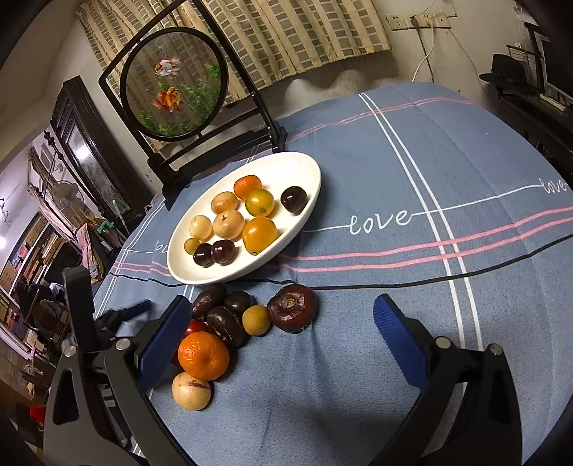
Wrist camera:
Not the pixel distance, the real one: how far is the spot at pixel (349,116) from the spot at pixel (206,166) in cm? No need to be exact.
37 cm
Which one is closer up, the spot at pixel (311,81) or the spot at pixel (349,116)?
The spot at pixel (349,116) is closest.
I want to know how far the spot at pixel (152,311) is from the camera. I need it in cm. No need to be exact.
It's about 27 cm away.
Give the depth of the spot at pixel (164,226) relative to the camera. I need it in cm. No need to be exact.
Roughly 47 cm from the viewpoint.
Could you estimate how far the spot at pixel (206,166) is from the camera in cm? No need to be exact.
Roughly 53 cm.
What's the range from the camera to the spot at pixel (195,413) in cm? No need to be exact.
It's roughly 14 cm from the lens.
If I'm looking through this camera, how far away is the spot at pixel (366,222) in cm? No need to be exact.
About 21 cm.
